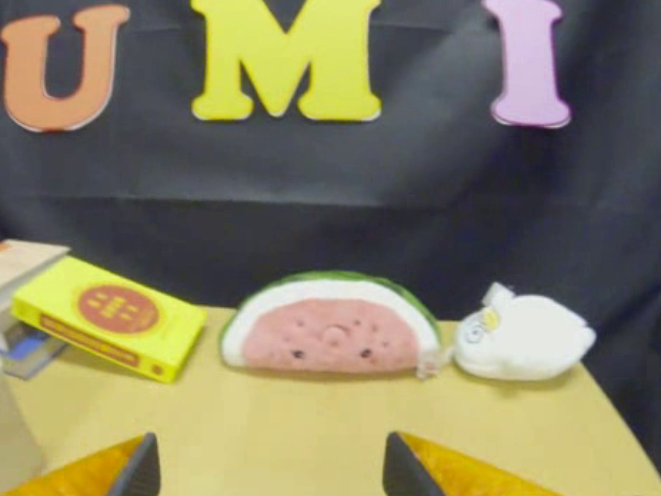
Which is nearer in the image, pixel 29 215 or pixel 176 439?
pixel 176 439

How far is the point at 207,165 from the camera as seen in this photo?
33.89 inches

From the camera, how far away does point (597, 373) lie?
93.6cm

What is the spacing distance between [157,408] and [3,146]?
2.613 ft

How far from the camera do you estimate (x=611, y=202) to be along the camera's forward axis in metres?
0.847

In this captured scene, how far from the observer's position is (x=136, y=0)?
29.83 inches

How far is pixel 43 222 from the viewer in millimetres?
890

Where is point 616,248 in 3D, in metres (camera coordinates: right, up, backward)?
(0.628, -0.005, -0.866)

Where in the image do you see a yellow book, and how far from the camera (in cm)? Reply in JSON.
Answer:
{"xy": [110, 318], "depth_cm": 59.5}

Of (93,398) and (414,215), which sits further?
(414,215)

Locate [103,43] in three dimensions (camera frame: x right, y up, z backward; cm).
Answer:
(-46.4, 49.2, -78.6)

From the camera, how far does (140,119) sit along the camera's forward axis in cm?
83.4

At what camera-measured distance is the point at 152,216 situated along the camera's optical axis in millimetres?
889

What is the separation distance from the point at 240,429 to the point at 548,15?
0.986 m

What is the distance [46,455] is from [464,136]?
2.898 ft

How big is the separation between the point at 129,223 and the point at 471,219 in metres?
0.700

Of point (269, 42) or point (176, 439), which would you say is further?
point (269, 42)

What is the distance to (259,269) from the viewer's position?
0.918m
